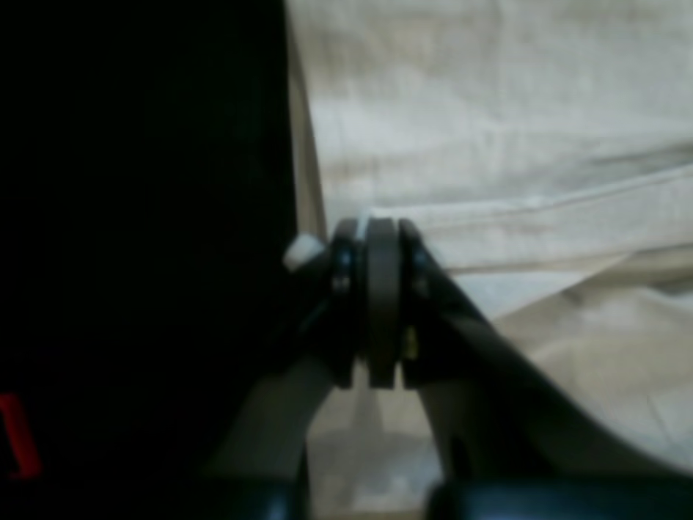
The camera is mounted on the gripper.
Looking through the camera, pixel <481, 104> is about 5.3 in away.
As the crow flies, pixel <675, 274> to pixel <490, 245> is 2.7 in.
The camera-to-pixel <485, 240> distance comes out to 5.5 in.
